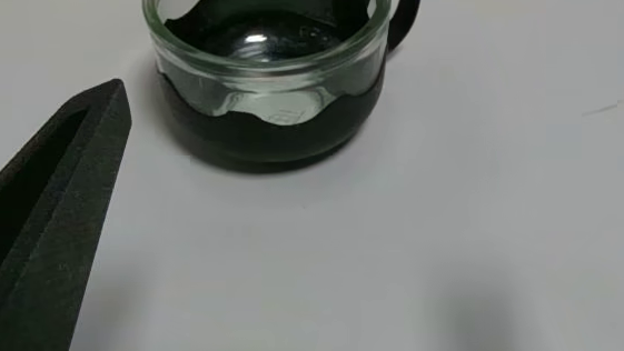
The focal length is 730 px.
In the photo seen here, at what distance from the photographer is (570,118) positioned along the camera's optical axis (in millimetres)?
260

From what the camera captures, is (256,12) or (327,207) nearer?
(327,207)

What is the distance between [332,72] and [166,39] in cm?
5.0

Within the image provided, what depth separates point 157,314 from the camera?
20.3 cm

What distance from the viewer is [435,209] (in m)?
0.229

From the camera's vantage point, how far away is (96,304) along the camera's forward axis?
0.205 m

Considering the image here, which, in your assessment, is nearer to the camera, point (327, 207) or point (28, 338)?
point (28, 338)

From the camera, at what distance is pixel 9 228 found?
9.6 cm

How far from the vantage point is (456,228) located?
0.736 feet

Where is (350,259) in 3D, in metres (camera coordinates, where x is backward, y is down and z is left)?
(-0.216, 0.025, -0.012)

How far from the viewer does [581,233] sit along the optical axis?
222mm

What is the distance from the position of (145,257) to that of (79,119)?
0.107 m

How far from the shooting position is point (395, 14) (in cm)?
27.1

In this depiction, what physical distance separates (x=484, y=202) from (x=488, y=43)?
88 millimetres

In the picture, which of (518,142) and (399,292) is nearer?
(399,292)

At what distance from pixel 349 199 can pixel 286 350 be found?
57 mm

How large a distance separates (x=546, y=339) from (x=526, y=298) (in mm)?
14

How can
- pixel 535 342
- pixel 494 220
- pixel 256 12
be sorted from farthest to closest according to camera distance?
pixel 256 12, pixel 494 220, pixel 535 342

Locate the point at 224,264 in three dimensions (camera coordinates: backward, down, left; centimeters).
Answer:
(-21.4, 2.6, 2.5)

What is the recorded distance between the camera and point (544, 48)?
28.9 centimetres

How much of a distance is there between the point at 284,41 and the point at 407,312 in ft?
0.380

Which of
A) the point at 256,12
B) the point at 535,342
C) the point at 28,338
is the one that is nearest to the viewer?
the point at 28,338

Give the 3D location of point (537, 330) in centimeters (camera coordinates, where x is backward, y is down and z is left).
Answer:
(-19.9, 4.2, -6.2)
